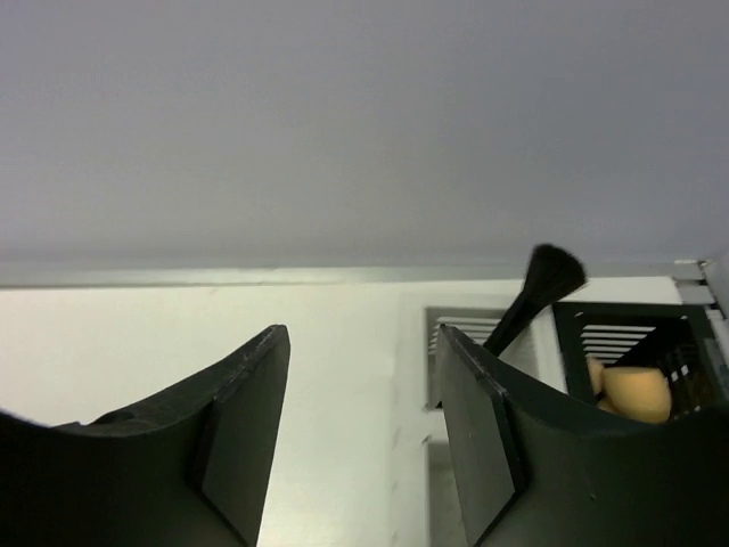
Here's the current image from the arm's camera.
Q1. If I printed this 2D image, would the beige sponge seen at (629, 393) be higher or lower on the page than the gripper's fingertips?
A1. lower

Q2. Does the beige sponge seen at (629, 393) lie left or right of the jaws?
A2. right

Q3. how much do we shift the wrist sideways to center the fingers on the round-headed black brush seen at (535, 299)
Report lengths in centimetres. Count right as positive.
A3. +11.4

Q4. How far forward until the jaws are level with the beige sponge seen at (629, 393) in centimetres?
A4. 6.0

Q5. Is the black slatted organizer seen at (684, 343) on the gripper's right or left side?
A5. right

